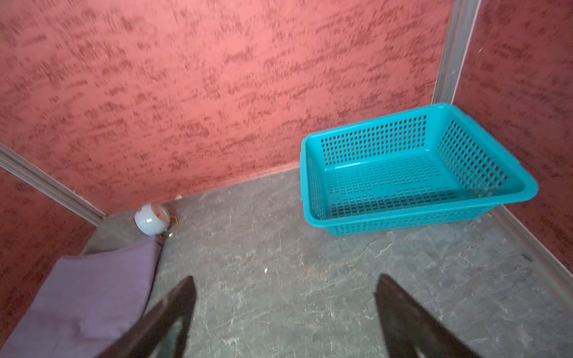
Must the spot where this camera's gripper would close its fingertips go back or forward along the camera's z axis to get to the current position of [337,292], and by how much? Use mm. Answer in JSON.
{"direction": "forward", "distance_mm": 277}

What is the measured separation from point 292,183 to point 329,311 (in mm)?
312

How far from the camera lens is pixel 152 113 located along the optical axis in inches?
20.67

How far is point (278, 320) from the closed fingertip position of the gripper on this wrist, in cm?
34.2

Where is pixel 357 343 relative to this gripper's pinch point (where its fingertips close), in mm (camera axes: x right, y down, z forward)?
(119, 200, 223)

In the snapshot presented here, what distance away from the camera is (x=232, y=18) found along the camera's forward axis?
1.308ft

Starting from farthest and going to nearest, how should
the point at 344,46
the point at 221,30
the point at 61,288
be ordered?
1. the point at 61,288
2. the point at 344,46
3. the point at 221,30

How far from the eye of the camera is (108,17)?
1.281 feet

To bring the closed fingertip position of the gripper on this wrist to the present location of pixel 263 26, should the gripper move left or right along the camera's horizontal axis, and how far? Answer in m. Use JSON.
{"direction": "left", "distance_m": 0.039}

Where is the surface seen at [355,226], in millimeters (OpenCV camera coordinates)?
(140, 96, 392)

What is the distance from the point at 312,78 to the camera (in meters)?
0.482

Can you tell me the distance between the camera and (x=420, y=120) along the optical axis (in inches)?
18.84

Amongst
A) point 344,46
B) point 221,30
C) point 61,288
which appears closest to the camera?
point 221,30

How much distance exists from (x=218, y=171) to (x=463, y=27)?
692 millimetres

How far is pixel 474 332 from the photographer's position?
0.946 ft

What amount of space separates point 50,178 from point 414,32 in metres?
1.110

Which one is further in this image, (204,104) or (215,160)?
(215,160)

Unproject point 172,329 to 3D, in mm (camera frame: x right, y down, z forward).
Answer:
(-42, 56, 77)

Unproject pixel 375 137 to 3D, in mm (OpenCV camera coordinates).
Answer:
(235, -86, 511)

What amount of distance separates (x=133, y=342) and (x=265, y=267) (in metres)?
0.410

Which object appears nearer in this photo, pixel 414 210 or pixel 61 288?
pixel 414 210

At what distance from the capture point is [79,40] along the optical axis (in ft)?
1.360

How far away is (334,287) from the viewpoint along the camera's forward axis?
0.378 meters

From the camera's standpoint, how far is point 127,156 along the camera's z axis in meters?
0.616

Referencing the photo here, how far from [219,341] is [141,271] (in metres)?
0.290

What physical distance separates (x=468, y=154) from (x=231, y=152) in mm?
567

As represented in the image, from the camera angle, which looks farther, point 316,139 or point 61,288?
point 61,288
